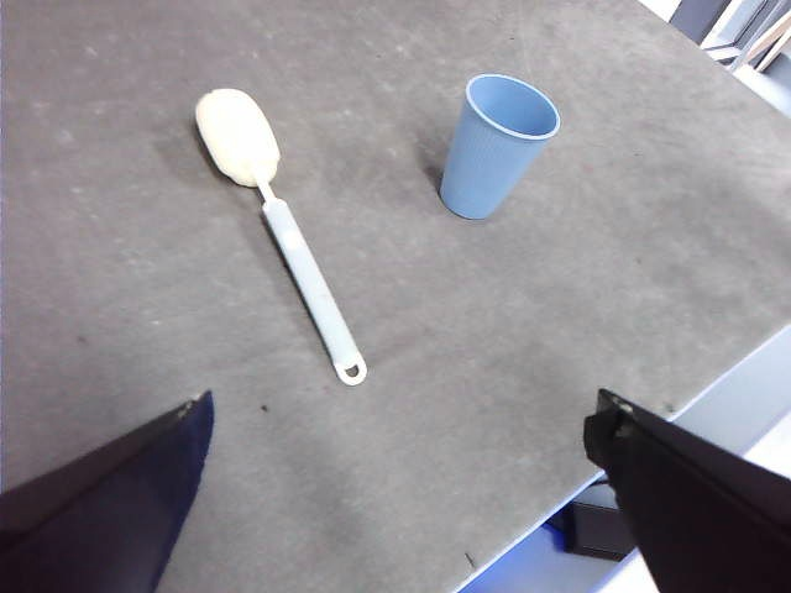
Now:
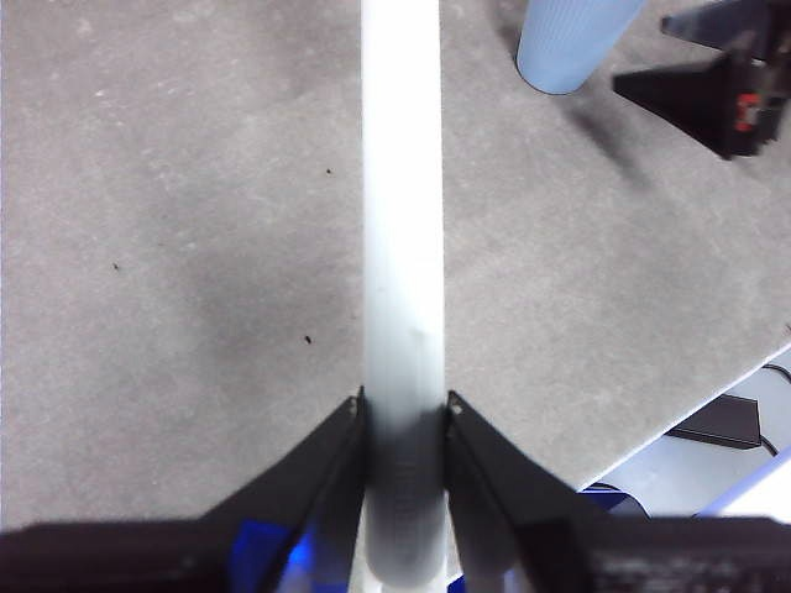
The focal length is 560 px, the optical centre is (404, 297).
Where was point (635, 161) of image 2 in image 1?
[536, 272]
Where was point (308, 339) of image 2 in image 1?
[264, 408]
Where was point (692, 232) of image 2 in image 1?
[585, 329]
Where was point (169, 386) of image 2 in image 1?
hidden
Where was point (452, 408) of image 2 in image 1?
on the gripper
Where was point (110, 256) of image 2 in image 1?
[77, 330]
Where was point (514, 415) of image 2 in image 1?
[452, 477]
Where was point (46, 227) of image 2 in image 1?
[15, 301]
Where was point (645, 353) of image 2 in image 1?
[557, 424]
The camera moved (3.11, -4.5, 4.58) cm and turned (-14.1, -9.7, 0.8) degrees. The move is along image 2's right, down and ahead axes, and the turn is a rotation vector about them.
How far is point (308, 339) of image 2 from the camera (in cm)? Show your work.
Same point in image 1: (264, 408)
Lens distortion: small
Corrected for the turn = (264, 408) rotated by (14.1, 9.7, -0.8) degrees = (364, 269)
Shift in y = 269 − 339 = -70 px
Pixels from centre = 269 − 297 = -28 px
Depth = (focal length × move down − pixels from centre × move ahead) / shift = (560 × (-4.5) − (-28) × 4.58) / (-70) = (-2520 − (-128.24)) / (-70) = -2391.76 / (-70) = 34.2 cm
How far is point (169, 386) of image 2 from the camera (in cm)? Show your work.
Same point in image 1: hidden, so can't triangulate
Depth ≈ 31.6 cm
